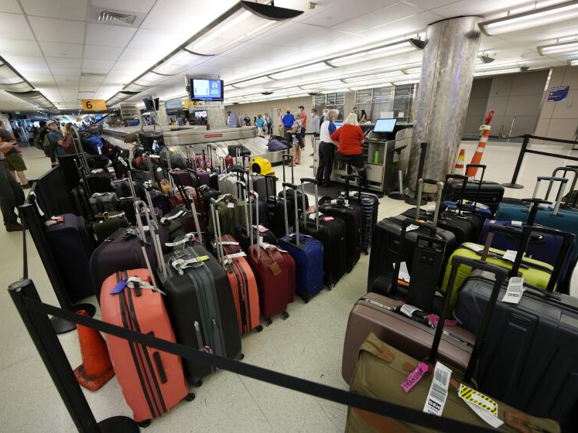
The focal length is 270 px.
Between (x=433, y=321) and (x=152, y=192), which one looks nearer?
(x=433, y=321)

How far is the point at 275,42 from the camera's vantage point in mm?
5864

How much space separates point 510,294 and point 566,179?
5.61 feet

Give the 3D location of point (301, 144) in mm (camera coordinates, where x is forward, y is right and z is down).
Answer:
(11720, 508, -3150)

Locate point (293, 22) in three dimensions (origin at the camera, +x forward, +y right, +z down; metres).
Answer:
(4.57, 0.07, -3.34)

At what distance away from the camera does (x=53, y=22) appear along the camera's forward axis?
13.2 feet

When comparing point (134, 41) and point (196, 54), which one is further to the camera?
point (196, 54)

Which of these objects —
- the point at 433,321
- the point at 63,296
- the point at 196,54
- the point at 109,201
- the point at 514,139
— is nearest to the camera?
the point at 433,321

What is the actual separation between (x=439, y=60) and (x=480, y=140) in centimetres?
241

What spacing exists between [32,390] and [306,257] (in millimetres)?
2018

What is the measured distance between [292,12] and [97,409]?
4870 mm

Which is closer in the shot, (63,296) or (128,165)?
(63,296)

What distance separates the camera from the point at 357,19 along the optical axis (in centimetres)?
457

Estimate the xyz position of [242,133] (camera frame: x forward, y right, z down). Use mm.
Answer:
(8196, -1468, -2584)

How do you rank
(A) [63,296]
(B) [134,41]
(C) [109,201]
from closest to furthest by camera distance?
1. (A) [63,296]
2. (C) [109,201]
3. (B) [134,41]

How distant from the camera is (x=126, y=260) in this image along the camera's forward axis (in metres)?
1.82

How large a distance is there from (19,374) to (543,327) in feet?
9.81

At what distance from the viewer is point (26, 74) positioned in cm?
769

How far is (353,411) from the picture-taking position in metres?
1.12

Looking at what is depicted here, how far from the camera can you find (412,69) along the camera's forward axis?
1040 centimetres

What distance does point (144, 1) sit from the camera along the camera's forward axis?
3.51 m

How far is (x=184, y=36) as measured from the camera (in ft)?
16.8

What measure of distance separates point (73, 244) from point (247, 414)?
2.09 m
